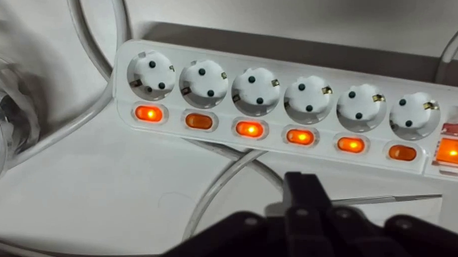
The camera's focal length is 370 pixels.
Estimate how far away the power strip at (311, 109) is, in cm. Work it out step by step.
True span ≈ 7.2 cm
Opposite edges: (304, 155), (318, 67)
Span in pixels = √((318 − 304)² + (155 − 67)²) = 89 px
Depth = focal length × true span / span in pixels = 370 × 7.2 / 89 = 29.9 cm
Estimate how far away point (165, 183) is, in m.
0.385
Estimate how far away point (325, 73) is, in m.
0.286
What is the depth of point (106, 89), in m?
0.321
